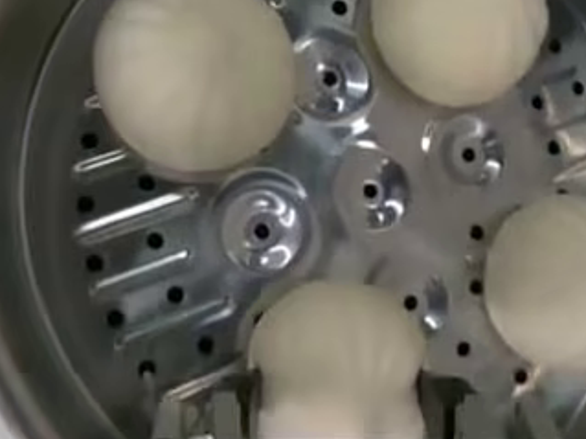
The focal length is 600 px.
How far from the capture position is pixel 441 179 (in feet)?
0.895

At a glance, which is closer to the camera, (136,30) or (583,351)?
(136,30)

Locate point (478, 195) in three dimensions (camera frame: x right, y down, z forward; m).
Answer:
(0.086, -0.011, 0.276)

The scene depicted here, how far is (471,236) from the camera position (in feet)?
0.911

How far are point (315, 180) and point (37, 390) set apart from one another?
13.4 cm

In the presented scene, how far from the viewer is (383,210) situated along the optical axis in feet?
0.869

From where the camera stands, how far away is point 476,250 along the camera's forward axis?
27.3 cm

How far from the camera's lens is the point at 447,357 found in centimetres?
26.5

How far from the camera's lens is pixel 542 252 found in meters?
0.249

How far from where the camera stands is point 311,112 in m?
0.260

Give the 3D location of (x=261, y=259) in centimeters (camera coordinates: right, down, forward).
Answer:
(-1.3, 1.7, 24.8)

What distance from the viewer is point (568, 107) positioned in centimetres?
29.0

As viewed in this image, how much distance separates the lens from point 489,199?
0.277 metres

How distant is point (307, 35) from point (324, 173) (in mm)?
60

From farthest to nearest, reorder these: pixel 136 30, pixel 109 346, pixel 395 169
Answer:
pixel 395 169
pixel 109 346
pixel 136 30

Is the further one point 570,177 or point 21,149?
point 570,177

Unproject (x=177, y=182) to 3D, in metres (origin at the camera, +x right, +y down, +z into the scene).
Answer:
(-0.046, -0.014, 0.243)

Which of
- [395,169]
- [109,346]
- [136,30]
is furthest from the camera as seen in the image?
[395,169]

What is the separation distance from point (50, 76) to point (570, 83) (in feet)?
0.769

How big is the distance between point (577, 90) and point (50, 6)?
239mm

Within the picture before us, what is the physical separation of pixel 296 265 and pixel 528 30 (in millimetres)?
141

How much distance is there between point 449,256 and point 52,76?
0.588 ft
